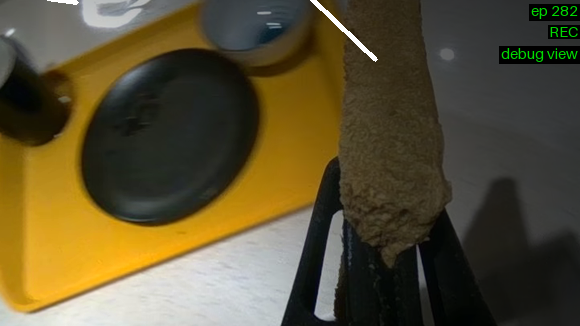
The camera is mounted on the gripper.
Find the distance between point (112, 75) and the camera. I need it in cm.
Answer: 62.2 cm
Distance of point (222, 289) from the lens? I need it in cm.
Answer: 45.7 cm
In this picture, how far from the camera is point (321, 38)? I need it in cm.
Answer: 51.2 cm
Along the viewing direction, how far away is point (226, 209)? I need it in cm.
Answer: 49.1 cm
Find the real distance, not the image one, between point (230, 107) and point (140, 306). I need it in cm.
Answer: 20.7 cm
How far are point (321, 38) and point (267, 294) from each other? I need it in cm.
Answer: 25.0 cm
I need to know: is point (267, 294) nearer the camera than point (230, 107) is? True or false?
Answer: True
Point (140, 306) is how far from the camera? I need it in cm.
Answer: 47.8 cm
